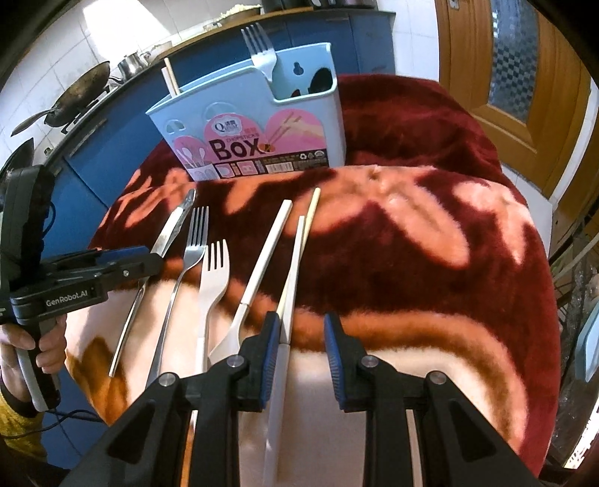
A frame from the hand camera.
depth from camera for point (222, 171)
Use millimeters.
Approximately 225 millimeters.
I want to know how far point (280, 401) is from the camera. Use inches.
Around 4.2 inches.
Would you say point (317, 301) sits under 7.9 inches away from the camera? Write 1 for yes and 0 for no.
1
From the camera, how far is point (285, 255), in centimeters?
Looks like 15.7 centimeters.
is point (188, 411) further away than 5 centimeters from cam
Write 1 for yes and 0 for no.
1
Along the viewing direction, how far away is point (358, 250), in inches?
That's 5.8 inches.
